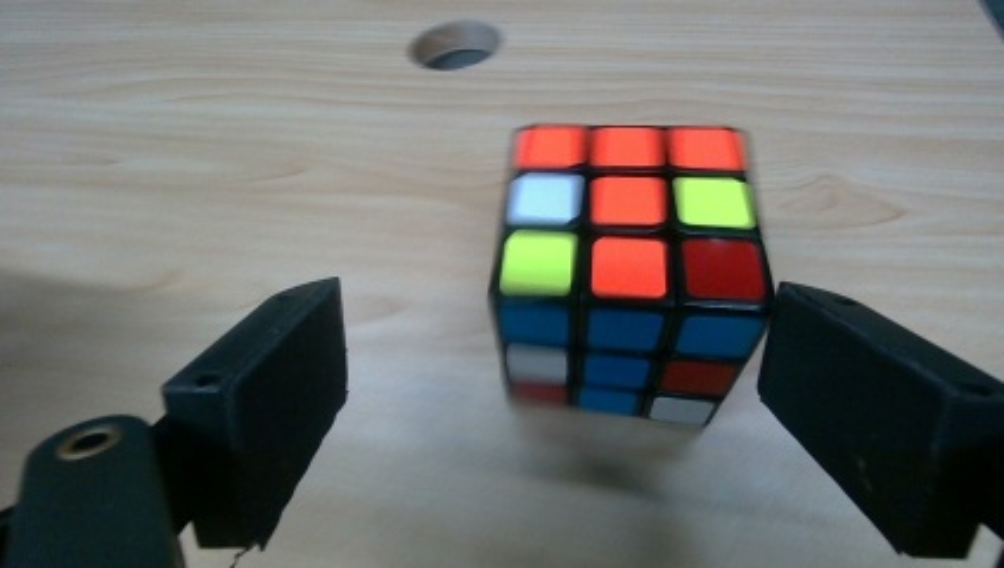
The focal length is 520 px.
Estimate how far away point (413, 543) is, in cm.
13.0
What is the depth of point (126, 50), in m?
0.311
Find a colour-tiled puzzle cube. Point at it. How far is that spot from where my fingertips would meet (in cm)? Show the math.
Where the fingertips would meet: at (541, 313), depth ≈ 11.2 cm
Colour-tiled puzzle cube: at (633, 289), depth ≈ 10.5 cm
Ahead = object depth − fingertip depth = 10.5 − 11.2 = -0.7 cm
Right of the fingertips ≈ 1.8 cm
Down from the fingertips ≈ -0.5 cm
Straight-line distance = √(ahead² + right² + down²) = √((-0.7)² + 1.8² + (-0.5)²) = 2.0 cm
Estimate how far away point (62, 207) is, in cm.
22.6
